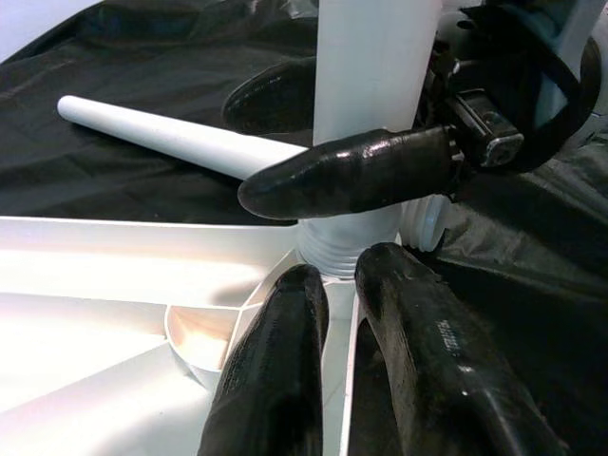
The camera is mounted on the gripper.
Tell me how far into the scene the loose white tapered leg at <171, 142> sits, measured from the camera. Roughly 308 mm.
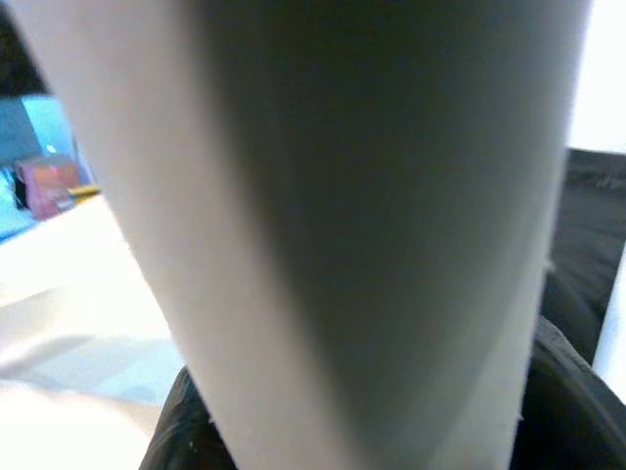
Tell me how far into the scene the spot at pixel <261, 351> sits, measured from the camera. Roughly 51 mm.
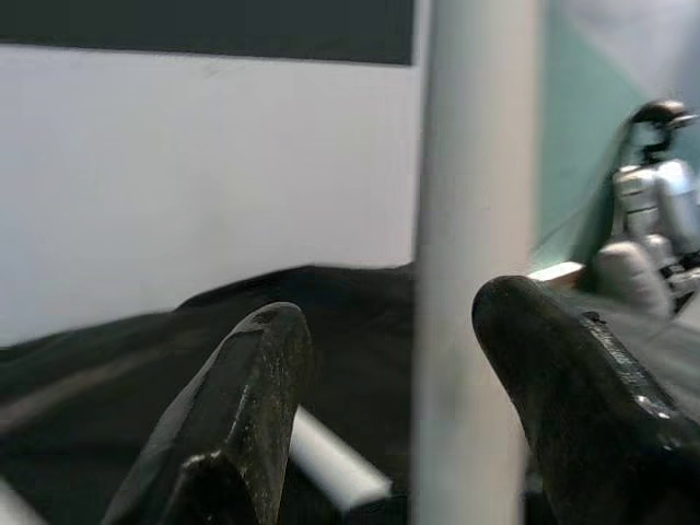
Tell me how far into the scene the spot at pixel <634, 378> sits, measured from the camera. Roughly 62 mm.
